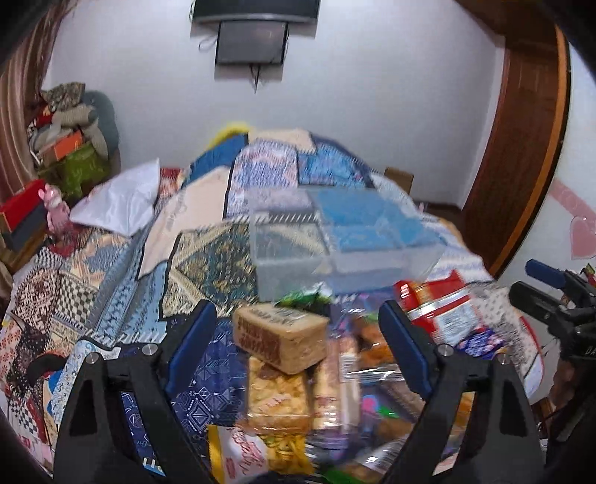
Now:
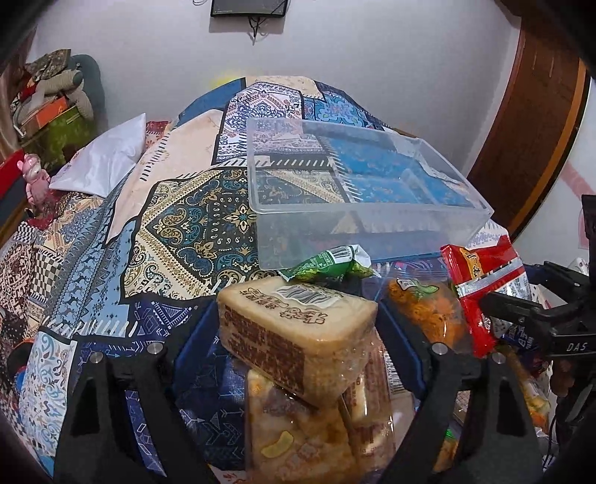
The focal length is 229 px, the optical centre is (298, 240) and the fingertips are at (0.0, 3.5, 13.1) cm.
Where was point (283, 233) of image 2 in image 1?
[275, 276]
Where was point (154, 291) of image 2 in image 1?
[186, 312]
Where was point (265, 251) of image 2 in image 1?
[262, 288]
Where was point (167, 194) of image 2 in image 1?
[190, 243]
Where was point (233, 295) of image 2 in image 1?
[242, 311]
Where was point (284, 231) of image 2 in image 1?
[276, 275]
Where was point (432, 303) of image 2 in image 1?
[375, 327]
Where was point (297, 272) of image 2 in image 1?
[281, 300]
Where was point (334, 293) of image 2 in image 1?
[305, 312]
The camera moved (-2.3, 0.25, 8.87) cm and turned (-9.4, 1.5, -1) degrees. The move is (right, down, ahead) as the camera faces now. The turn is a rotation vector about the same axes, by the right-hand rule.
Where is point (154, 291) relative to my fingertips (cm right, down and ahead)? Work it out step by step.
Same point in image 1: (186, 312)
Lens distortion: too large to triangulate
Estimated depth ≈ 15.8 cm
Right of the camera ≈ -11.9 cm
Down from the camera ≈ 4.2 cm
Offset = (right, down, depth) - fingertips = (-11.9, 4.2, 15.8) - (0.0, 3.5, 13.1) = (-11.9, 0.7, 2.7) cm
Would the fingertips close on that exact spot? no
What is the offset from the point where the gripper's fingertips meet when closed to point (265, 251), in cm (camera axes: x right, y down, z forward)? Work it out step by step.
Same point in image 1: (262, 288)
Lens distortion: small
Corrected for the turn = (262, 288) rotated by (9.4, -1.5, 1) degrees = (256, 249)
Parallax in x = 256 - 265 = -9 px, too small to triangulate
Estimated depth ≈ 16.9 cm
Right of the camera = (x - centre x) × depth / focal length = (265 - 298) × 16.9 / 229 = -2.4 cm
Down from the camera = (y - centre y) × depth / focal length = (251 - 240) × 16.9 / 229 = 0.8 cm
Offset = (right, down, depth) - fingertips = (-2.4, 0.8, 16.9) - (0.0, 3.5, 13.1) = (-2.4, -2.7, 3.8) cm
Would the fingertips close on that exact spot? no
